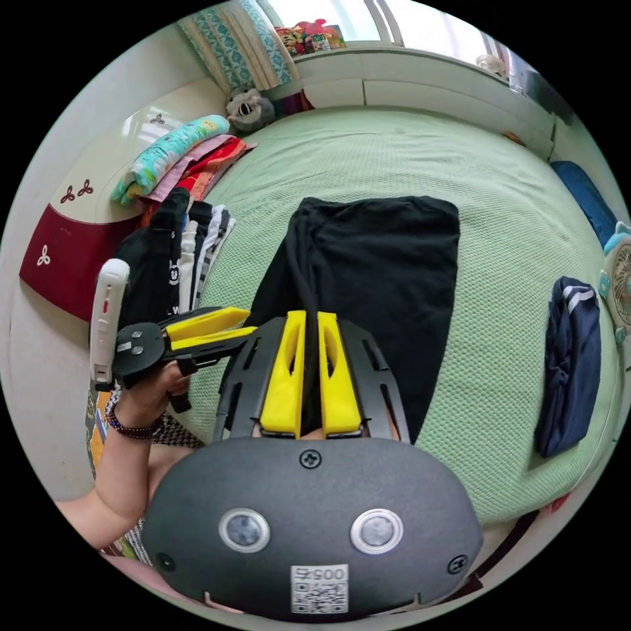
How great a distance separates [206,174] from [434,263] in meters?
0.81

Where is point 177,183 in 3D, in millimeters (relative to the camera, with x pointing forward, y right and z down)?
(464, -546, -530)

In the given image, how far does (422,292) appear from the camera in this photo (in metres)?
0.22

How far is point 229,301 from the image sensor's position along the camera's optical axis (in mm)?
308

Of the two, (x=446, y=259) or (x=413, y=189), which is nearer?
(x=446, y=259)

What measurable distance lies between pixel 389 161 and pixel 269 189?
0.32m

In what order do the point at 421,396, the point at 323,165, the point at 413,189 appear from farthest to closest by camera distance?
the point at 323,165 → the point at 413,189 → the point at 421,396

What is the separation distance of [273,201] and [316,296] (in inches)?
11.35

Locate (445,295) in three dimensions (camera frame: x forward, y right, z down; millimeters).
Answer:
(207, 167, -34)

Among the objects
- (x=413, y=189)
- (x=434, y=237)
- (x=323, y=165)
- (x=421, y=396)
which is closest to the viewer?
(x=421, y=396)

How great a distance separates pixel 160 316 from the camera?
24.7 centimetres

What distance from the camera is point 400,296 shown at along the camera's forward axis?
225 mm

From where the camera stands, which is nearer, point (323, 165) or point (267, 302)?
point (267, 302)

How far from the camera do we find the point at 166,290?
0.25 meters

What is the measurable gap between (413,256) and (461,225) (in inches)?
5.71

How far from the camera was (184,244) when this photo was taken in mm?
261

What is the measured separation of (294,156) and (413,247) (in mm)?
534

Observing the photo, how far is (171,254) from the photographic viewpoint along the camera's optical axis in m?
0.24

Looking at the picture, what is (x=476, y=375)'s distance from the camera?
18.1 cm

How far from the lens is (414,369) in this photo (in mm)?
195

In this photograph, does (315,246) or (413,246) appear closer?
(413,246)

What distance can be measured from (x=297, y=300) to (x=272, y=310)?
0.04 metres

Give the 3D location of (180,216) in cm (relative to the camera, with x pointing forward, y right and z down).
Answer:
(24.3, -24.7, -18.7)
